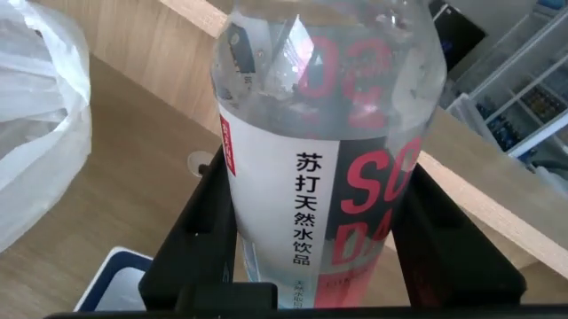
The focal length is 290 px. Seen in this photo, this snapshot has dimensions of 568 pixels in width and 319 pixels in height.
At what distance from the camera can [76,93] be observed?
0.274m

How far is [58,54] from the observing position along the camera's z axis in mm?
271

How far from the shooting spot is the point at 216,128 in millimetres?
506

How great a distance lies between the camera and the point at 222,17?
0.735ft
